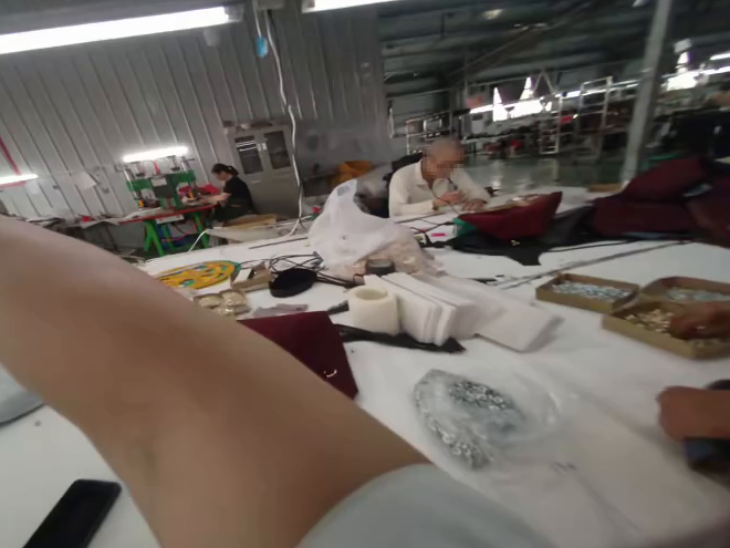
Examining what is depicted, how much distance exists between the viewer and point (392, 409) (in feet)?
1.968

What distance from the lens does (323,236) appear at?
0.926m

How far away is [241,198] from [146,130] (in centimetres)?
179.8

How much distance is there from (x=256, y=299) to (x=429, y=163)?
130.1 centimetres

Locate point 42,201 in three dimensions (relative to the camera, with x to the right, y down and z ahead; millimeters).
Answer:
(-4592, -1382, 3803)

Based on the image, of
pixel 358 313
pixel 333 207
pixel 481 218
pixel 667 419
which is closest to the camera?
pixel 667 419

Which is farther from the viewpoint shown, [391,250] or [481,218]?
[481,218]

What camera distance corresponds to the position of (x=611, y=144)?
7.889 metres

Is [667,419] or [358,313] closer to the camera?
[667,419]

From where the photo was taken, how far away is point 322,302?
3.310ft

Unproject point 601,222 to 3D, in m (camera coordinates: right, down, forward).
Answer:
(0.762, -0.237, 1.442)

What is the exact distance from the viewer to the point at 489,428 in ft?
1.838

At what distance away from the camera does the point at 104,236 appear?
13.530ft

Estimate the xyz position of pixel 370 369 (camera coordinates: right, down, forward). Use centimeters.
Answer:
(0.3, 23.7, 69.9)

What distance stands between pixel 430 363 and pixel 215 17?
1369mm

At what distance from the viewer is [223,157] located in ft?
13.151

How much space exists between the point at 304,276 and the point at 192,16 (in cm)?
115.9

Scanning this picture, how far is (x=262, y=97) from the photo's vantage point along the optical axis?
392.6 centimetres

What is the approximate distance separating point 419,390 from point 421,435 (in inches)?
3.28

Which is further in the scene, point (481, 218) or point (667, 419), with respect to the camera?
point (481, 218)

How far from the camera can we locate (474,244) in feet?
4.470

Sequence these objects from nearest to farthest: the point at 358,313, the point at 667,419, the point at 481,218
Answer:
the point at 667,419, the point at 358,313, the point at 481,218

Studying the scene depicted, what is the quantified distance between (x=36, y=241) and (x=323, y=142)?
4887 mm
